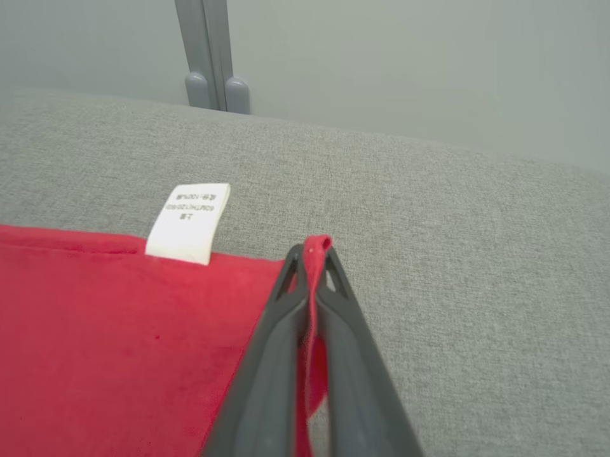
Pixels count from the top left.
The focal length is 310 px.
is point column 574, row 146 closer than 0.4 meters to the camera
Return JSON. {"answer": false}
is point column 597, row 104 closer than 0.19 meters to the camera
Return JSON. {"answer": false}
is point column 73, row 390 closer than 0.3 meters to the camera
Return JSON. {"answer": true}
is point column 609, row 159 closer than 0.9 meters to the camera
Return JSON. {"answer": true}
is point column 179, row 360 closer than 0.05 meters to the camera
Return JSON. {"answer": false}
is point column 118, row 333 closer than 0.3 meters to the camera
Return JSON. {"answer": true}
